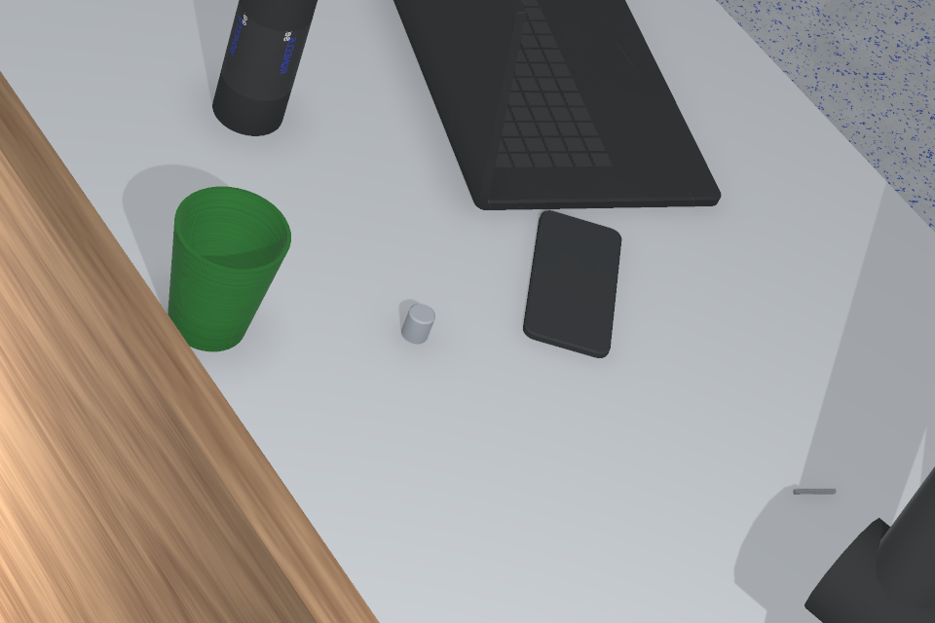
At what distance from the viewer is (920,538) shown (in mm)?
1276

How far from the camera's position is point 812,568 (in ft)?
5.268

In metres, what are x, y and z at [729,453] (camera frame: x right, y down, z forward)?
(0.205, 0.111, 1.663)

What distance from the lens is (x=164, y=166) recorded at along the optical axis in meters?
1.703

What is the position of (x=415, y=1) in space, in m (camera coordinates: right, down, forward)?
(-0.046, -0.271, 1.860)

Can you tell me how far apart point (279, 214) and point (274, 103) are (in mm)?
207

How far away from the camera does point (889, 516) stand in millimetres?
1665

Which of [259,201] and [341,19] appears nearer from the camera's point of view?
[259,201]

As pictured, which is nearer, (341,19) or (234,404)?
(234,404)

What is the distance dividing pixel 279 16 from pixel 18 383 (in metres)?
0.840

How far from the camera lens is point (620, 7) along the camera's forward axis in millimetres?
1998

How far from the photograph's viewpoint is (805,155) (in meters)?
1.944

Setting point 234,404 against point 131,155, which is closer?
point 234,404

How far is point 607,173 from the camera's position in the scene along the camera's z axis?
6.004ft

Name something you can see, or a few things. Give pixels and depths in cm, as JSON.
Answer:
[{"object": "cylinder", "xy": [418, 323], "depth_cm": 163.0}]

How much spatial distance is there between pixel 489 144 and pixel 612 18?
326 millimetres

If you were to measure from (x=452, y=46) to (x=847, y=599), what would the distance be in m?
0.658

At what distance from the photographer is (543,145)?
6.011 ft
